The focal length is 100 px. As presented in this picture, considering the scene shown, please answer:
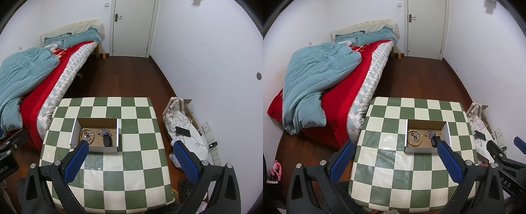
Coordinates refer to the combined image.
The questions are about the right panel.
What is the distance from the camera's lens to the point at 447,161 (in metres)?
0.082

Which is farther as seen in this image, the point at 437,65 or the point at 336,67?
the point at 437,65

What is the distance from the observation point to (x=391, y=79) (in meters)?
1.502

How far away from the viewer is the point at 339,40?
1.615m

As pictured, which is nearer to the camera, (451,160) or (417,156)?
(451,160)

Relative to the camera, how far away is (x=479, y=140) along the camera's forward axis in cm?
61.4

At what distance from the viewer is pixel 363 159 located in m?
0.370

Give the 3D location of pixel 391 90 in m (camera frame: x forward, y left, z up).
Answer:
(1.329, 0.057, 0.287)

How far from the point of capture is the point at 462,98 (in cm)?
124.0

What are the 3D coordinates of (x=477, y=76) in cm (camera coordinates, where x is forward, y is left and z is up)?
(91.2, -105.5, 45.7)

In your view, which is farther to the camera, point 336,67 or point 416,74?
point 416,74

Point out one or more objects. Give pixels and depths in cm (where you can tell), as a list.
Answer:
- white door (425,28): 150.9 cm
- black band (433,142)
- green-and-cream checkered table (394,173): 33.7 cm
- shallow cardboard box (447,132): 37.5 cm
- bed (329,79): 54.6 cm
- wooden bead bracelet (415,137)

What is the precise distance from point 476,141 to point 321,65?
4.761 ft

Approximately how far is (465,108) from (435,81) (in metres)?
0.639

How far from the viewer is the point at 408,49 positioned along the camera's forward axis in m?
1.976

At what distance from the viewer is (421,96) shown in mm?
1248

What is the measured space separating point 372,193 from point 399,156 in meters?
0.190

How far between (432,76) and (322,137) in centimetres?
170.9
